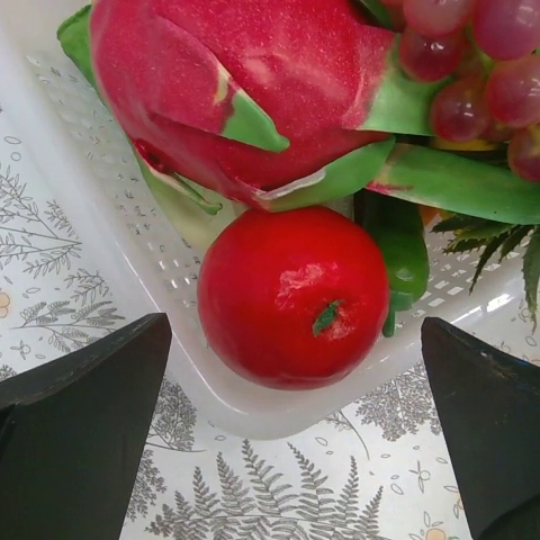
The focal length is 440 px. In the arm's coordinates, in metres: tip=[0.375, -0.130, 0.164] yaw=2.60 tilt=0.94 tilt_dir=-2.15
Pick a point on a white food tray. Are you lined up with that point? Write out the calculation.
White food tray: at (78, 146)
Going straight down, the gripper lands at: (294, 327)
Gap right in the image ≈ -0.095 m
Gap up in the image ≈ 0.077 m
Image right, in the arm's axes = (cos(yaw), sin(yaw)) = (cos(2.60), sin(2.60)) = (-0.857, 0.516)
Image up, in the arm's axes = (-sin(yaw), cos(yaw)) = (-0.516, -0.857)
Move = gap right × image right + gap up × image up = -0.095 × (-0.857, 0.516) + 0.077 × (-0.516, -0.857) = (0.042, -0.115) m
Goal = tip + move = (0.375, -0.130) + (0.042, -0.115) = (0.417, -0.245) m
Distance to move = √(0.042² + (-0.115)²) = 0.122 m
Lined up (within 0.02 m)? 0.122 ≥ 0.02, so no
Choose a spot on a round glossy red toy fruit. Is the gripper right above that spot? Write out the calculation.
Round glossy red toy fruit: at (293, 287)
Going straight down, the gripper lands at: (294, 327)
Gap right in the image ≈ -0.001 m
Gap up in the image ≈ 0.013 m
Image right, in the arm's axes = (cos(yaw), sin(yaw)) = (cos(2.60), sin(2.60)) = (-0.857, 0.516)
Image up, in the arm's axes = (-sin(yaw), cos(yaw)) = (-0.516, -0.857)
Move = gap right × image right + gap up × image up = -0.001 × (-0.857, 0.516) + 0.013 × (-0.516, -0.857) = (-0.006, -0.012) m
Goal = tip + move = (0.375, -0.130) + (-0.006, -0.012) = (0.369, -0.142) m
Distance to move = √((-0.006)² + (-0.012)²) = 0.013 m
Lined up (within 0.02 m)? 0.013 < 0.02, so yes
